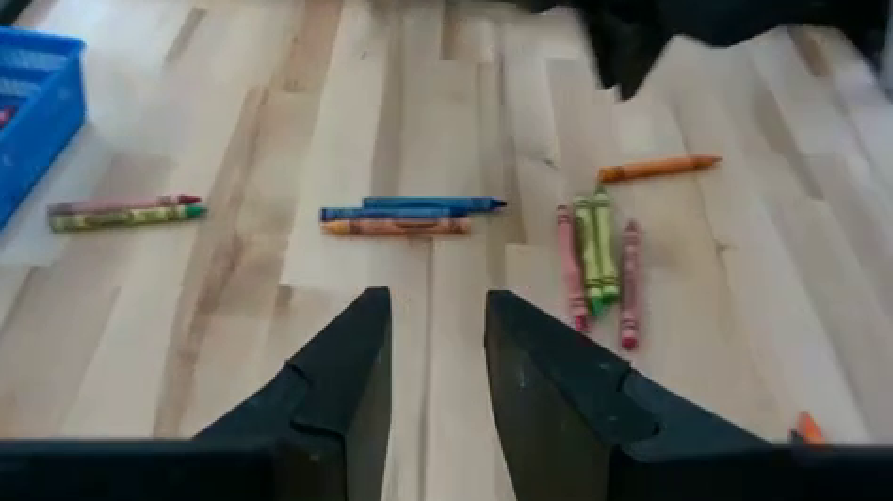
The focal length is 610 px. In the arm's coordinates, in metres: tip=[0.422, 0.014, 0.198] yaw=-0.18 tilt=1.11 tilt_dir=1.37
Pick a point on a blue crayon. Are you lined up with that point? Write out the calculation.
Blue crayon: at (479, 204)
Going straight down, the gripper lands: below the picture
Gap right in the picture ≈ 0.055 m
Gap up in the picture ≈ 0.210 m
Picture right, in the arm's axes = (cos(yaw), sin(yaw)) = (cos(-0.18), sin(-0.18)) = (0.984, -0.179)
Picture up, in the arm's axes = (-sin(yaw), cos(yaw)) = (0.179, 0.984)
Move = gap right × picture right + gap up × picture up = 0.055 × (0.984, -0.179) + 0.210 × (0.179, 0.984) = (0.092, 0.197) m
Goal = tip + move = (0.422, 0.014) + (0.092, 0.197) = (0.514, 0.211) m
Distance to move = √(0.092² + 0.197²) = 0.217 m
Lined up (within 0.02 m)? 0.217 ≥ 0.02, so no
